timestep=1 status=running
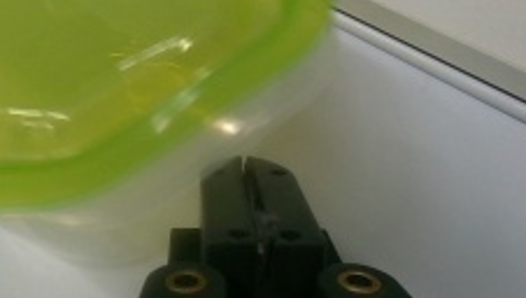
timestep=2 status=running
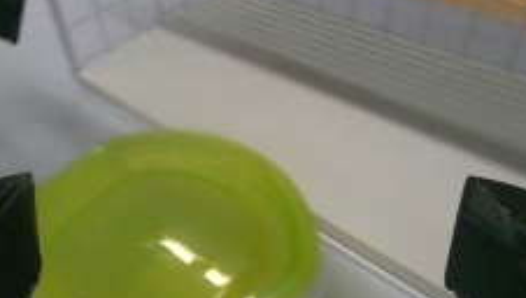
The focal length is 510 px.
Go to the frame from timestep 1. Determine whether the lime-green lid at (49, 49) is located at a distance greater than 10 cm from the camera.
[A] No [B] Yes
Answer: B
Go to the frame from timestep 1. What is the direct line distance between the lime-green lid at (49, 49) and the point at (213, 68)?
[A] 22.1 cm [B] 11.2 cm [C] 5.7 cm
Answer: C
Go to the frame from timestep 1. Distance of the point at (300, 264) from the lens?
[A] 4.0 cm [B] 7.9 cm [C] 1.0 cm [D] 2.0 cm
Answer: B
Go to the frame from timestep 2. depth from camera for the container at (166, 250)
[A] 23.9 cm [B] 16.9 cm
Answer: B
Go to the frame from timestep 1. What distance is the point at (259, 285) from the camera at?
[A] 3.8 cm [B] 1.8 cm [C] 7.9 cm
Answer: C
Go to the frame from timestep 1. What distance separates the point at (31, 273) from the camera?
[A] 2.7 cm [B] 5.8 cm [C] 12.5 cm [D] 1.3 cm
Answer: C
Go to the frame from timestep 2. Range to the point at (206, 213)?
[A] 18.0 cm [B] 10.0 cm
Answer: A
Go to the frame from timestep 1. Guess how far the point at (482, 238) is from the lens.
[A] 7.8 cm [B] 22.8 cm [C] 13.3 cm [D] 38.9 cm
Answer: C
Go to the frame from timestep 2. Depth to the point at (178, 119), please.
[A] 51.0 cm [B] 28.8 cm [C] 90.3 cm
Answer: B
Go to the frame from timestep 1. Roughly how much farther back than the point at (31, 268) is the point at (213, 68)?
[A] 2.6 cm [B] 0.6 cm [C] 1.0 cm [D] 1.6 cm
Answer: A
